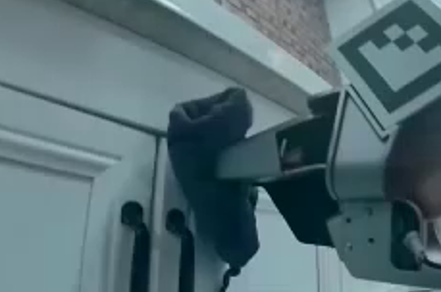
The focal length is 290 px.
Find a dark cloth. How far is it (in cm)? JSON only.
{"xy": [210, 125], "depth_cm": 21.6}
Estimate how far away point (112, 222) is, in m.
0.219
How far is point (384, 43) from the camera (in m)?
0.137
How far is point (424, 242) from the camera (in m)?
0.136
